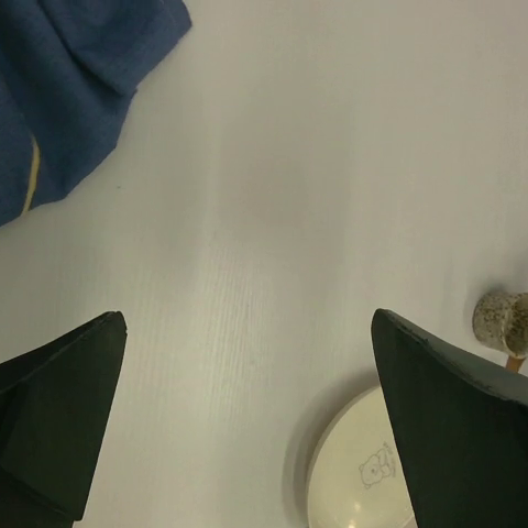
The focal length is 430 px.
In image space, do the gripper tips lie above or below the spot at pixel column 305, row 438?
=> above
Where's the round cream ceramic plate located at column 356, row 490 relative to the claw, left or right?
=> right
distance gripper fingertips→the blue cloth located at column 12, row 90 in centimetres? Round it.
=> 24 cm
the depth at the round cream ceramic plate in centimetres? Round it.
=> 43 cm
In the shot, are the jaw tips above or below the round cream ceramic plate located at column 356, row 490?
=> above
